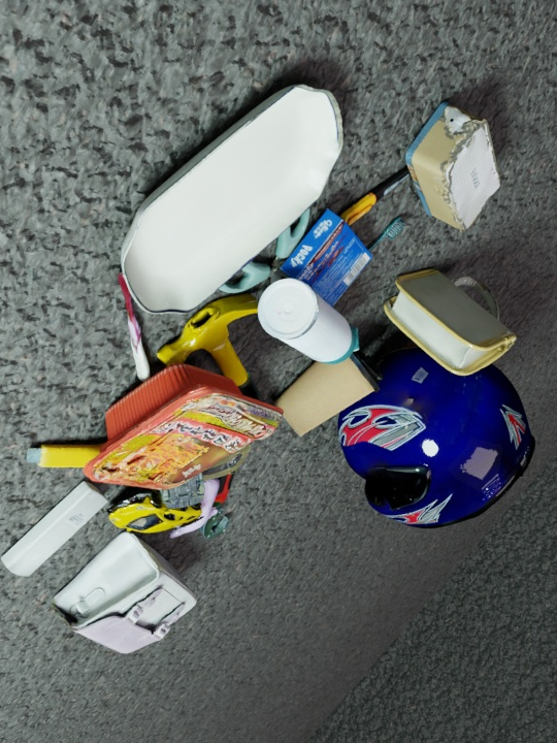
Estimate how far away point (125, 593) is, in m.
1.259
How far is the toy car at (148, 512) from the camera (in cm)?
120.8
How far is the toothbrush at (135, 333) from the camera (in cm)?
95.6
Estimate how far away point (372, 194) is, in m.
1.093
